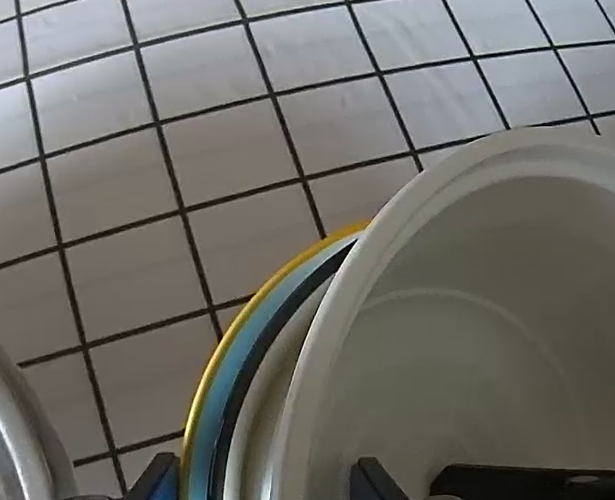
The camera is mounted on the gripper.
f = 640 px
> In this picture, how far from the camera is the point at x=93, y=79 (cm)?
25.1 centimeters
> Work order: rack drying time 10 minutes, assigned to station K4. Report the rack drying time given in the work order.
The rack drying time is 10 minutes.
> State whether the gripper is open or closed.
It is open.
> Guess how far pixel x=1, y=122 is from the lens. Measure in cm.
24.0 centimeters
> Relative to the camera, is pixel x=153, y=237 nearer than the upright stacked dishes at x=522, y=370? True or false?
False
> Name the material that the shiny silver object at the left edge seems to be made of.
Metal
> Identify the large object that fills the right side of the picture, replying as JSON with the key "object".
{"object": "white bowl"}
> How far does the camera sit from pixel x=86, y=339 (cm)?
21.9 centimeters
